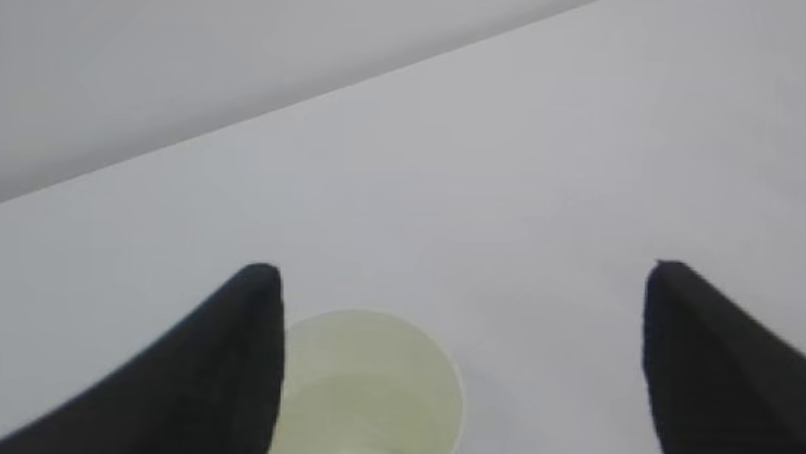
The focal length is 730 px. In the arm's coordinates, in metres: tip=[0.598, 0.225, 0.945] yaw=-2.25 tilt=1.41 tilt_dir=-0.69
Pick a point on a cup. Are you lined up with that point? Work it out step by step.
Cup: at (366, 414)
Spot straight below the gripper: below the picture
Offset right in the picture ≈ -0.027 m
Offset up in the picture ≈ 0.100 m
Picture right, in the arm's axes = (cos(yaw), sin(yaw)) = (cos(-2.25), sin(-2.25)) = (-0.628, -0.778)
Picture up, in the arm's axes = (-sin(yaw), cos(yaw)) = (0.778, -0.628)
Move = offset right × picture right + offset up × picture up = -0.027 × (-0.628, -0.778) + 0.100 × (0.778, -0.628) = (0.095, -0.042) m
Target = tip + move = (0.598, 0.225) + (0.095, -0.042) = (0.693, 0.183) m
Length of the move = √(0.095² + (-0.042)²) = 0.104 m
Lined up (within 0.02 m)? 0.104 ≥ 0.02, so no
